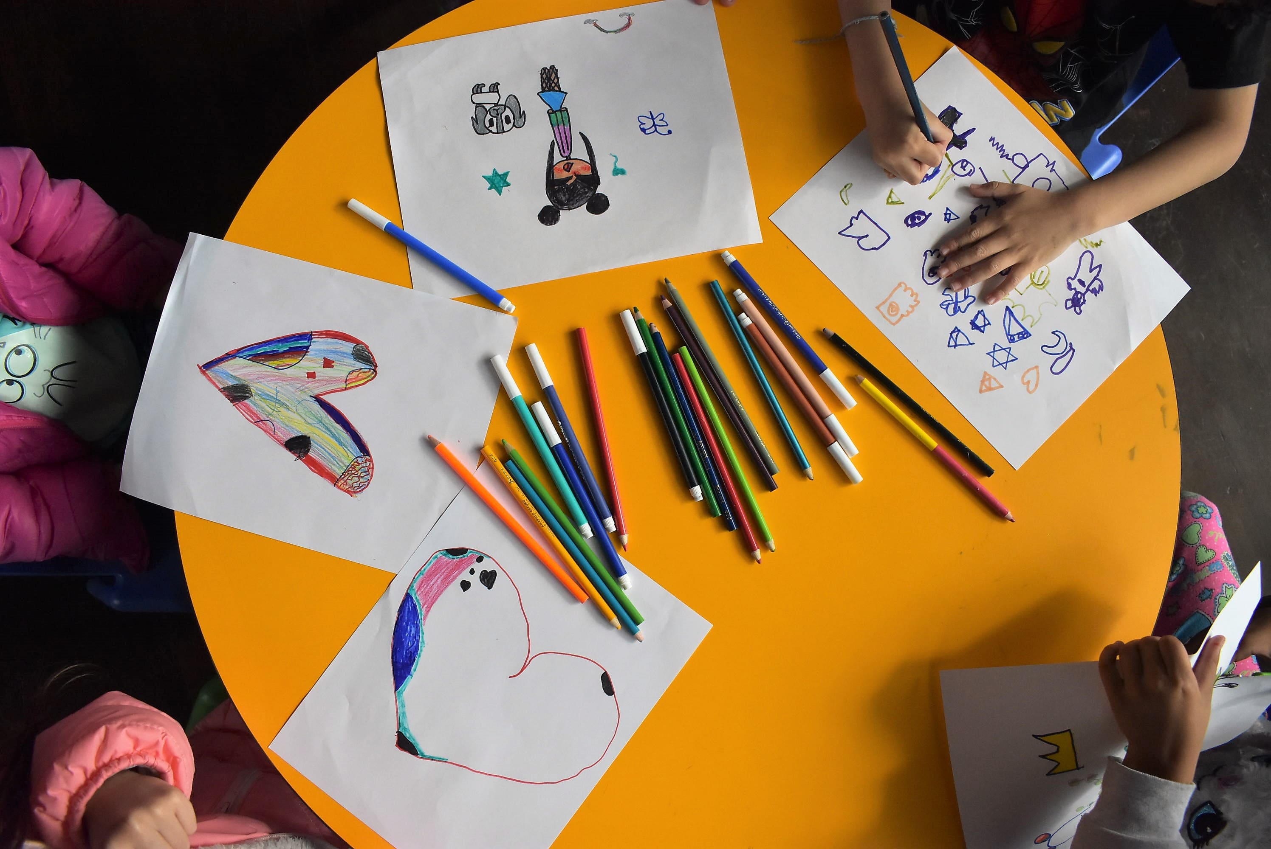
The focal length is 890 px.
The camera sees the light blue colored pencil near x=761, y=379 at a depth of 28 inches.
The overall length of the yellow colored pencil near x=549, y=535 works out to 7 inches.
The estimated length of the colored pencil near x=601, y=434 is 7 inches.
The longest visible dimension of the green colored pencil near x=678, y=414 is 7 inches.
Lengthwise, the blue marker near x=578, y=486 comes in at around 6 inches.
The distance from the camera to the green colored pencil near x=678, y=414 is 27 inches.
